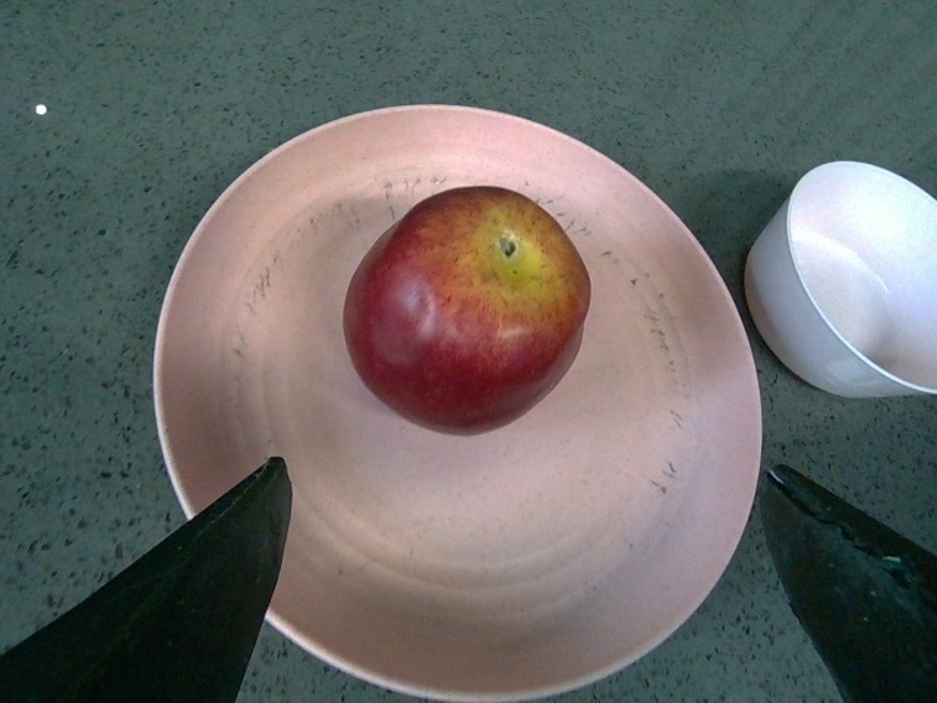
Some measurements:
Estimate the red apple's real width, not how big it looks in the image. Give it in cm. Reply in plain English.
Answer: The width across the red apple works out to 7.7 cm.
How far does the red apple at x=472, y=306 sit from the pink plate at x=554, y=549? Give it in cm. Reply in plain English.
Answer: Taking depth into account, the pink plate at x=554, y=549 and the red apple at x=472, y=306 are 9.9 cm apart.
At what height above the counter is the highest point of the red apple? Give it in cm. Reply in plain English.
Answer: The top of the red apple is 7.1 cm above the counter.
